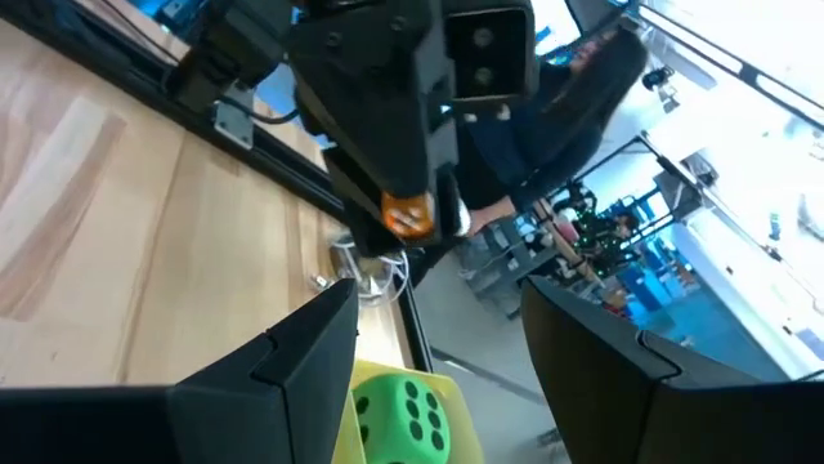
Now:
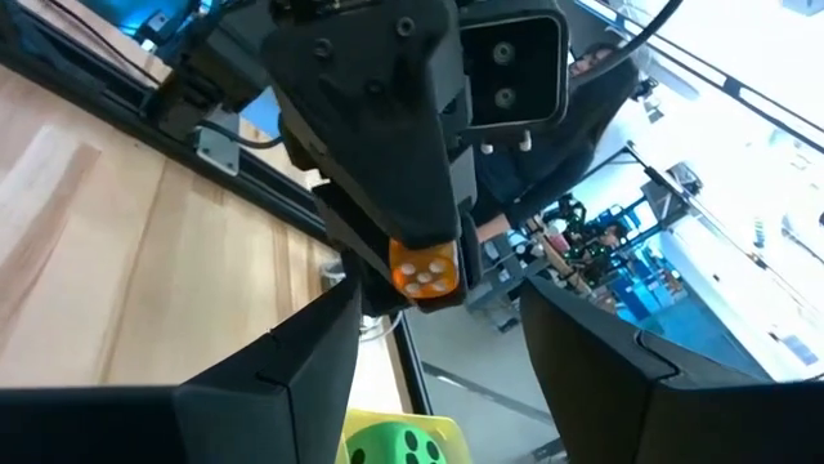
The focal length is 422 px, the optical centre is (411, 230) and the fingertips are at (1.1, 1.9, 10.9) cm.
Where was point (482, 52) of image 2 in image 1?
[464, 36]
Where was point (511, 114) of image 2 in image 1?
[489, 89]
